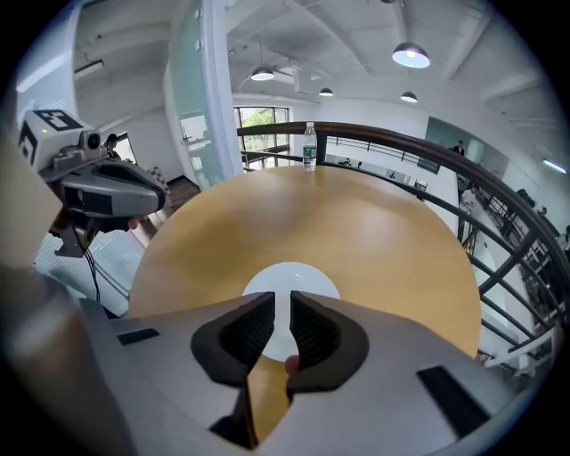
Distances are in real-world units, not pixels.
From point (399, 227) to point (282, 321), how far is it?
37.4cm

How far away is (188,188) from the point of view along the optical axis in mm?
2187

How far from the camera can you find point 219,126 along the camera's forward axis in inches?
32.96

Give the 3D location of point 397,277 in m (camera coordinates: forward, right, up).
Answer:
(0.206, 0.220, -0.103)

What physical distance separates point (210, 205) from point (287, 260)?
335 mm

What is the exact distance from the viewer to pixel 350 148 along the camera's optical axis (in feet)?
15.774

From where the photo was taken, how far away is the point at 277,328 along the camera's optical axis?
0.163 meters

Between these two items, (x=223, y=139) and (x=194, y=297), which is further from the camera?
(x=223, y=139)

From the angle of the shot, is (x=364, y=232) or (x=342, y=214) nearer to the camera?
(x=364, y=232)

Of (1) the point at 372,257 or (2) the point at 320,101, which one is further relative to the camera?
(2) the point at 320,101

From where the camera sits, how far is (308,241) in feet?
0.947

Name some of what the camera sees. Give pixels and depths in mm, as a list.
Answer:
- bottle (308,147): 557 mm
- plate (291,278): 223 mm

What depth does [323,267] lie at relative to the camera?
23.9 cm

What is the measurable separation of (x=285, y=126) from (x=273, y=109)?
555.0 centimetres

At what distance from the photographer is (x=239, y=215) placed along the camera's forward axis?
0.372 meters

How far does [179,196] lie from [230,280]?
8.364 ft

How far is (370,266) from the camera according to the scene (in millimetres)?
231

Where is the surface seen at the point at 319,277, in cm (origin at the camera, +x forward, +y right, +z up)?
(22.2, 6.1, -9.3)
